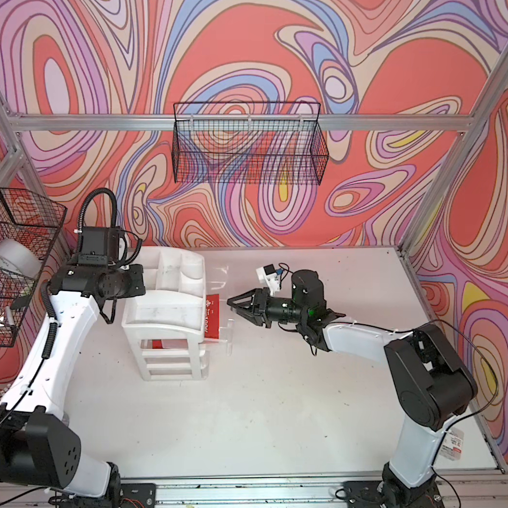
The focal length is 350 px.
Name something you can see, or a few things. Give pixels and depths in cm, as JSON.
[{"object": "white tape roll", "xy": [13, 257], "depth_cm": 74.9}]
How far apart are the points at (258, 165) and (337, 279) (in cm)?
44.5
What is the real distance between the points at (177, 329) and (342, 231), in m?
0.76
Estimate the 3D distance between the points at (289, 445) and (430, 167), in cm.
87.9
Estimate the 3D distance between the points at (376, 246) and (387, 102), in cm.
50.5
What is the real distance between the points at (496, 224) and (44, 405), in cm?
101.5
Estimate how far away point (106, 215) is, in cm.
116.4
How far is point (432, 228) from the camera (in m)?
1.12
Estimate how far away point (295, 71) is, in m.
0.85
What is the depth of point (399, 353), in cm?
51.4
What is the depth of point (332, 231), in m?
1.22
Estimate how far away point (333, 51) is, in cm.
82.3
